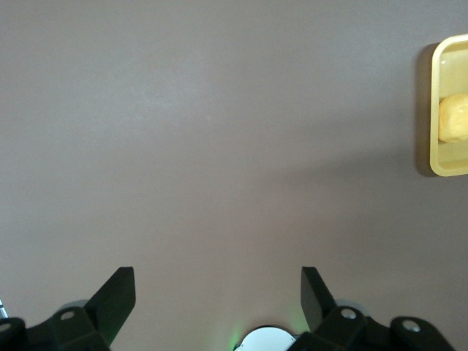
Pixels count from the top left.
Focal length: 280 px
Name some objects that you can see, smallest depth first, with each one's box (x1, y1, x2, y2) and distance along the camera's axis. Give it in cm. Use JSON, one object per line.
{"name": "yellow bread roll", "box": [439, 94, 468, 143], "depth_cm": 52.2}
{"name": "yellow plastic tray", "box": [430, 34, 468, 176], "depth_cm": 53.8}

